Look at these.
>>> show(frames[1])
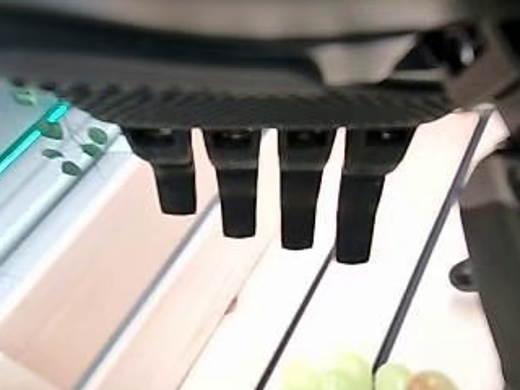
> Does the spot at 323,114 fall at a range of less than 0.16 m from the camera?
Yep.
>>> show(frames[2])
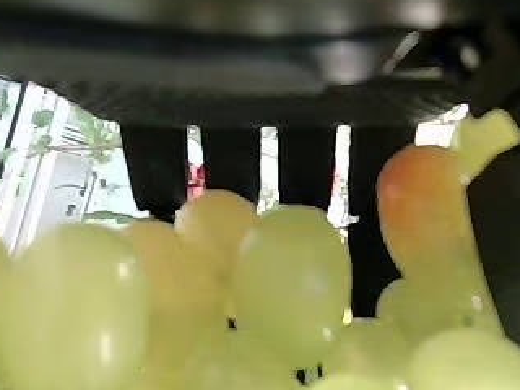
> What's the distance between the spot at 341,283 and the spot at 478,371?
0.027 m.
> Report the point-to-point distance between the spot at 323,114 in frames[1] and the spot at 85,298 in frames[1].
0.243 m.
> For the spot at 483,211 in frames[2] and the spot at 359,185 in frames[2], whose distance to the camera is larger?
The spot at 359,185 in frames[2].
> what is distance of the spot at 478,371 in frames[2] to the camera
0.076 m.
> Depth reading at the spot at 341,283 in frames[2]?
0.088 m.
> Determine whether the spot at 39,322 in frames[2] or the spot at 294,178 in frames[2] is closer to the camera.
The spot at 39,322 in frames[2].
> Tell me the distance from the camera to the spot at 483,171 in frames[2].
0.072 m.
